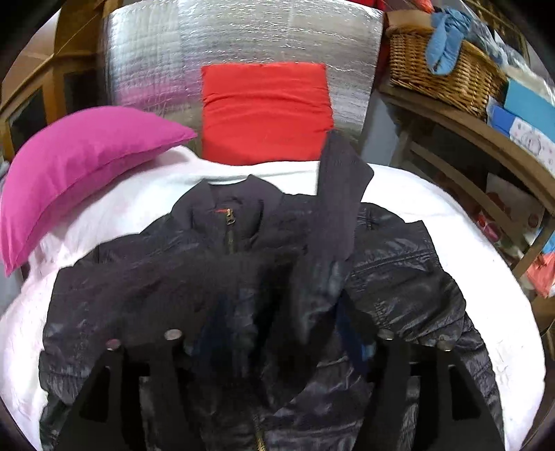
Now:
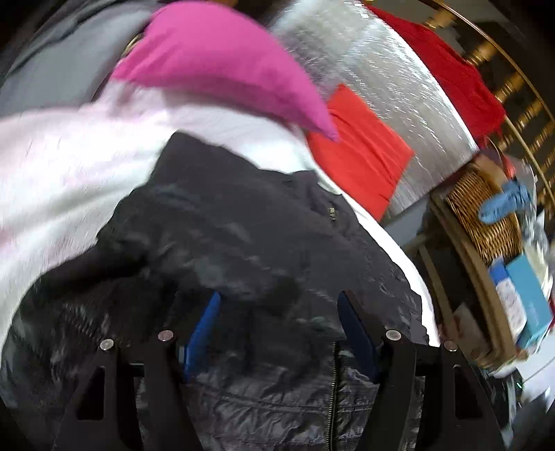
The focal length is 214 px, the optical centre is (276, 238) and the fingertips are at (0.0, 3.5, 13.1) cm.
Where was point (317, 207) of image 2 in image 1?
[202, 226]
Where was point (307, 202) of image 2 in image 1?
[185, 232]
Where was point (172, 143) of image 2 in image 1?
[55, 284]
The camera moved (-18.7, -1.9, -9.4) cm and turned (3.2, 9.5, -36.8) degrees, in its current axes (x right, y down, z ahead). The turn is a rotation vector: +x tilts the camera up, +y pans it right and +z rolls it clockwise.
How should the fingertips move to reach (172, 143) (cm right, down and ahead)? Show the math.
Same point in image 1: (55, 284)
Lens distortion: too large to triangulate
Estimated depth: about 19.5 cm
Right of the camera: about -11.3 cm
Down from the camera: about -10.3 cm
Offset = (right, down, depth) - fingertips = (-11.3, -10.3, 19.5) - (0.0, 3.5, 13.1) = (-11.3, -13.8, 6.4) cm
If I closed now, would that point be between the fingertips? no
